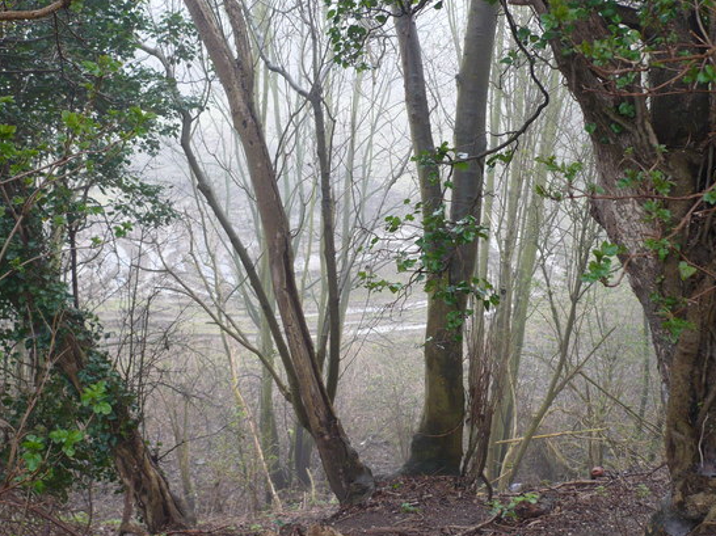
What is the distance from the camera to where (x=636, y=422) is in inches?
336

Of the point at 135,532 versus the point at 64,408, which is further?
the point at 64,408

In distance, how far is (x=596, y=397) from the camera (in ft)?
36.6

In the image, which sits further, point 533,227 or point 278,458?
point 278,458

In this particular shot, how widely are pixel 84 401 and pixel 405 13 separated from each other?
108 inches

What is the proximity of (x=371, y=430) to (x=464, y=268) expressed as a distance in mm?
9252

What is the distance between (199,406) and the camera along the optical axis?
11.6m

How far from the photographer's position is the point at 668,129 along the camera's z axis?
2.80 metres

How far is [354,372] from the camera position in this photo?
14.8m

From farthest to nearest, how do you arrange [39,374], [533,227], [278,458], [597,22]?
[278,458]
[533,227]
[39,374]
[597,22]

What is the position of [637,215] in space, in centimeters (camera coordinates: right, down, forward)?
(129, -24, 289)

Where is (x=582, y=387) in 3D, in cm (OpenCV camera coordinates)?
(455, 241, 1270)

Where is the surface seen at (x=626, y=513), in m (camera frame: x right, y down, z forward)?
(1.99, 1.82, 4.68)

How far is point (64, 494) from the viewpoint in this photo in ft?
17.7

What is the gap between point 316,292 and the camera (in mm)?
17766

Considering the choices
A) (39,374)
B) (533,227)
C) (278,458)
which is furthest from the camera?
(278,458)

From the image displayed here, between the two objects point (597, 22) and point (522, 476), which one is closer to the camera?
point (597, 22)

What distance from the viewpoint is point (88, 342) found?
17.8 ft

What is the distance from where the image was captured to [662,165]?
2680mm

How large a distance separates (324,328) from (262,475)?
669cm

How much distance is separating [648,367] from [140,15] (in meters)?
9.13

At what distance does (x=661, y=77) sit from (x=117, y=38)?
4833mm

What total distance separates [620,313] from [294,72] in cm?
964
